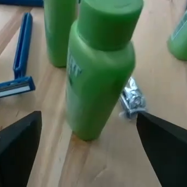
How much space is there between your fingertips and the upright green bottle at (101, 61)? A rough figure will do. Something like 0.05 m.
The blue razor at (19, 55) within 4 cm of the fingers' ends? nope
